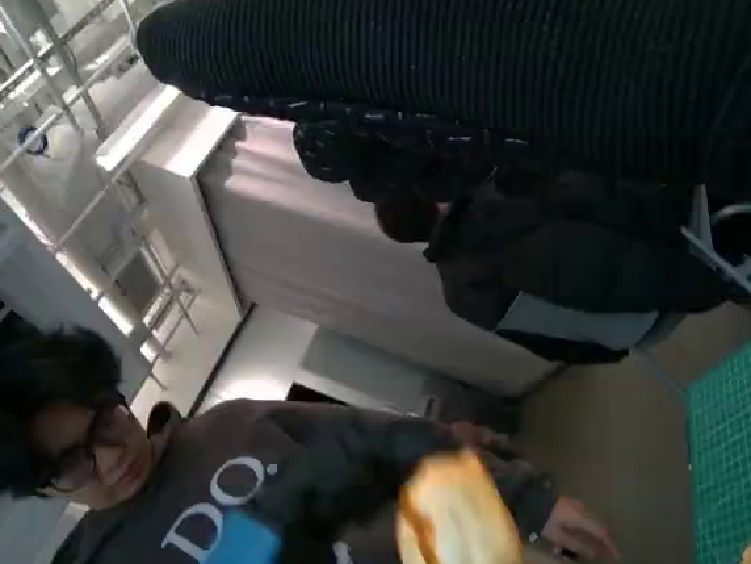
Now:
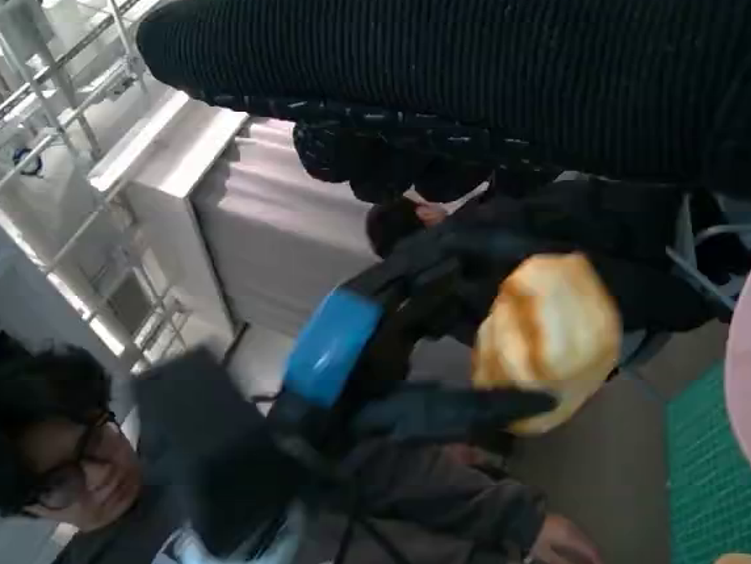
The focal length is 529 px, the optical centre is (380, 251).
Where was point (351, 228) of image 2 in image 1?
[355, 208]
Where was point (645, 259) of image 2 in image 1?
[660, 239]
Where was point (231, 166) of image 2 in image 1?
[238, 145]
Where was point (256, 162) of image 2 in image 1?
[263, 141]
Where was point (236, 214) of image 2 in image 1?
[244, 194]
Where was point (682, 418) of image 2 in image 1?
[704, 400]
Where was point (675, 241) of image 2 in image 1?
[690, 220]
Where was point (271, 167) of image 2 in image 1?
[277, 147]
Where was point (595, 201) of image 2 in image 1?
[609, 179]
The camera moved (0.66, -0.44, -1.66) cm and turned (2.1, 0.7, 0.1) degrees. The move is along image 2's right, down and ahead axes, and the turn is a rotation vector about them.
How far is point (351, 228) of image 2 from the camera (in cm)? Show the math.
Match in image 1: (355, 208)
Lens distortion: small
Corrected for the turn = (355, 208) rotated by (-2.1, -0.7, -0.1) degrees = (349, 227)
Shift in x = 349 - 351 = -2 px, too small to triangulate
Estimated depth ~ 312.6 cm
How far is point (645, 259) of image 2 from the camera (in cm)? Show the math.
Match in image 1: (660, 239)
Lens distortion: small
Corrected for the turn = (660, 239) rotated by (-2.1, -0.7, -0.1) degrees = (652, 258)
Shift in x = 652 - 645 = 7 px, too small to triangulate
Estimated depth ~ 111.3 cm
